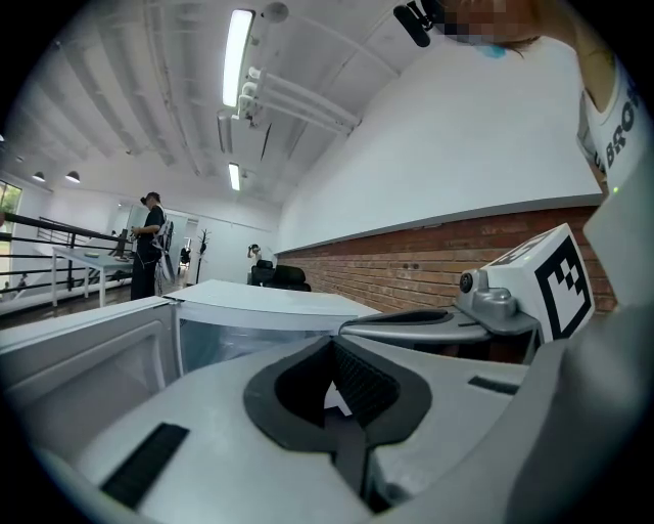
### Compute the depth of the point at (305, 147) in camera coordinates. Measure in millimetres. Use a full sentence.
The camera is separated from the point at (305, 147) by 2361 mm.

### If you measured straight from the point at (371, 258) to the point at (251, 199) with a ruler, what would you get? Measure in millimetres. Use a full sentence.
The real-world distance between the point at (371, 258) and the point at (251, 199) is approximately 4477 mm.

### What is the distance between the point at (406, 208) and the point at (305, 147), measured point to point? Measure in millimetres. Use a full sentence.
Between the point at (406, 208) and the point at (305, 147), the distance is 2433 mm.

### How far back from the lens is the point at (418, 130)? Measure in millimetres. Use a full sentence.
Looking through the camera, the point at (418, 130) is about 757 mm away.

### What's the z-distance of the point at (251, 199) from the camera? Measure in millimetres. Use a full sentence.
Seen from the camera, the point at (251, 199) lies at a depth of 4270 mm.

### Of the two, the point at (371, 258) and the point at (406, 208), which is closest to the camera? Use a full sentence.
Depth-wise, of the point at (371, 258) and the point at (406, 208), the nearer is the point at (406, 208).

